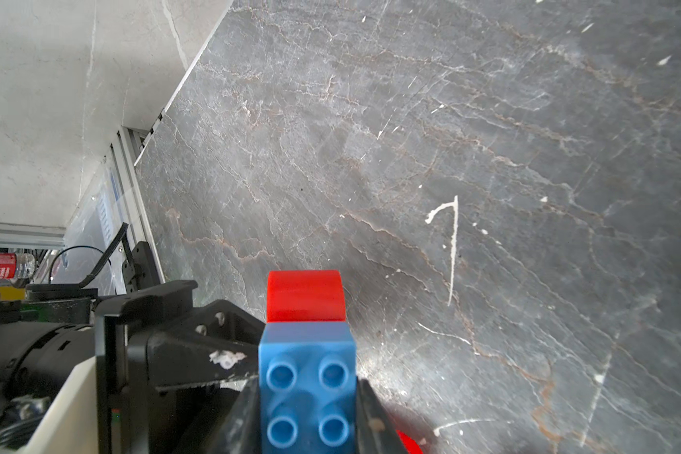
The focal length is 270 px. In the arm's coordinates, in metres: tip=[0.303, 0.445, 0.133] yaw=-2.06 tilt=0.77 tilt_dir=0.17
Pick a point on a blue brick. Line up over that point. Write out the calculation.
Blue brick: pixel (307, 397)
Where the gripper would land: (314, 392)
Error right in the picture ≈ 0.007 m (measured parallel to the ground, though from here the point appears left of the landing spot)
Error up in the picture ≈ 0.005 m
Picture right, in the arm's axes = (cos(yaw), sin(yaw)) = (cos(-2.06), sin(-2.06)) = (-0.470, -0.883)
Picture up, in the arm's axes = (-sin(yaw), cos(yaw)) = (0.883, -0.470)
Move = error right × picture right + error up × picture up = 0.007 × (-0.470, -0.883) + 0.005 × (0.883, -0.470) = (0.001, -0.009) m
Target = tip + move = (0.303, 0.445) + (0.001, -0.009) = (0.304, 0.436) m
Distance to move = √(0.001² + (-0.009)²) = 0.009 m
Lined up before moving (within 0.02 m)? 0.009 < 0.02, so yes
